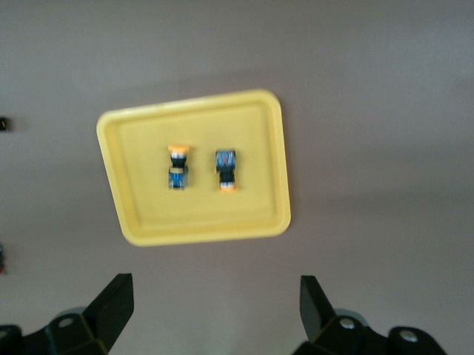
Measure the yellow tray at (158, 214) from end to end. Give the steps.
Actual span: about 33.2 cm
Opposite edges: (109, 180), (285, 160)
Span in pixels = sqrt((285 - 109)^2 + (180 - 160)^2) = 177 px
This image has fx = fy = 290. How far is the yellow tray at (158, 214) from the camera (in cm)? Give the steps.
Distance from the camera = focal length * actual span / span in pixels = 290 * 33.2 / 177 = 54.4 cm
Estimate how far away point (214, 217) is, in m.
0.579
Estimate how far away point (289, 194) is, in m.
0.550
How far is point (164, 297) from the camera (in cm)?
64.0
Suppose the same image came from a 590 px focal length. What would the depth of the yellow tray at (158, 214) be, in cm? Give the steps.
Distance from the camera = focal length * actual span / span in pixels = 590 * 33.2 / 177 = 110.7 cm
